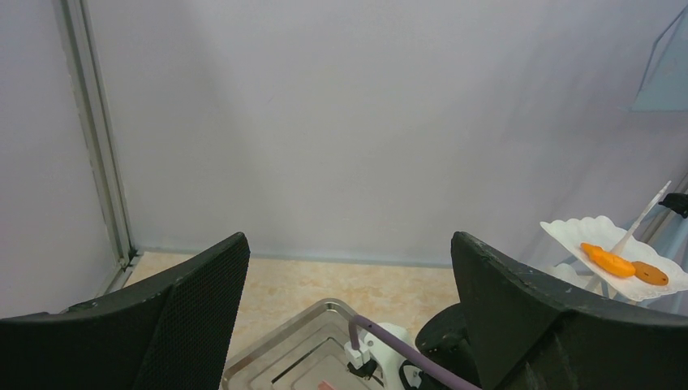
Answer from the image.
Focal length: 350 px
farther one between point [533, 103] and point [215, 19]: Point [533, 103]
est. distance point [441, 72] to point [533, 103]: 20 cm
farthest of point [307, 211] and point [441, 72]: Point [307, 211]
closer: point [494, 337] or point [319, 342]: Point [494, 337]
